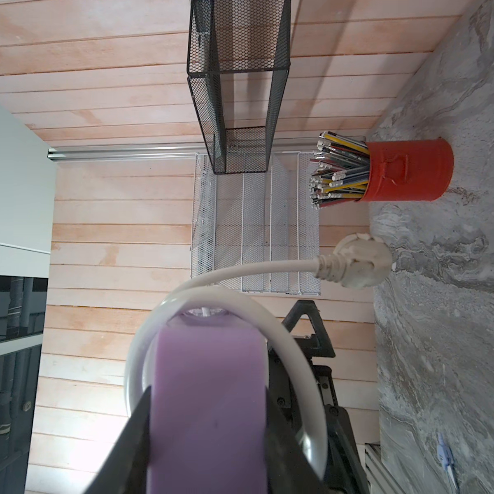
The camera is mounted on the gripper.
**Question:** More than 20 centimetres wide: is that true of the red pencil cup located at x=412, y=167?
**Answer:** no

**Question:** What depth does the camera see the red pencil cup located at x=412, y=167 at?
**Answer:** 41.3 centimetres

